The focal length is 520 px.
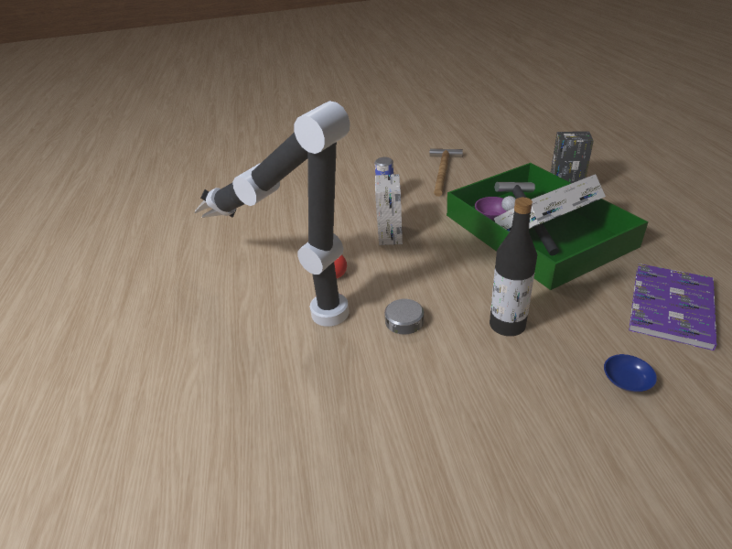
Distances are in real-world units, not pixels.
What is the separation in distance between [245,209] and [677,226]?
1206mm

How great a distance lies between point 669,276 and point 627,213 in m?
0.197

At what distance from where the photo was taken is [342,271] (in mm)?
1251

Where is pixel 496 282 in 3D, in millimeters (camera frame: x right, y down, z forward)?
(259, 15, 1026)

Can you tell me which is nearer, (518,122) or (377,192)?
(377,192)

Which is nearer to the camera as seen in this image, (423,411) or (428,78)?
(423,411)

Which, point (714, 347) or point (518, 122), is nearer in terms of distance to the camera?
point (714, 347)

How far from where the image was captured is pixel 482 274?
124.8cm

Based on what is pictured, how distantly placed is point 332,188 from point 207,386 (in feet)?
1.537

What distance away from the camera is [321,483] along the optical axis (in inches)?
33.48

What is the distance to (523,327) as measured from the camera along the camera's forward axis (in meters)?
1.079

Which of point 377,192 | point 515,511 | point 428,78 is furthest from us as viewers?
point 428,78

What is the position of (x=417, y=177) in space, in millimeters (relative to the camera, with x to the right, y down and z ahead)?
(167, -314, 1666)

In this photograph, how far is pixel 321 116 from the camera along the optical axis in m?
0.839

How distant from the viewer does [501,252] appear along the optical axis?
3.227 feet

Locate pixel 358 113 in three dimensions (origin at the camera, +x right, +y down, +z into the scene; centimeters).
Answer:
(-3.2, -67.1, 214.7)

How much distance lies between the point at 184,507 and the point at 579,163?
4.186ft

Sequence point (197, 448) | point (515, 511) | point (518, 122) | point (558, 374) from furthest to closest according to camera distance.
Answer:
point (518, 122) → point (558, 374) → point (197, 448) → point (515, 511)

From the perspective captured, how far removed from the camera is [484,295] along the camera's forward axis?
3.904 ft

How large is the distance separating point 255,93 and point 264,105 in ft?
0.607

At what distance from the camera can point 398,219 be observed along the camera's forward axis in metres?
1.326

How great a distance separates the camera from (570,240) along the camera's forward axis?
1.329 metres

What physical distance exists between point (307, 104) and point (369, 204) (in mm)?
933
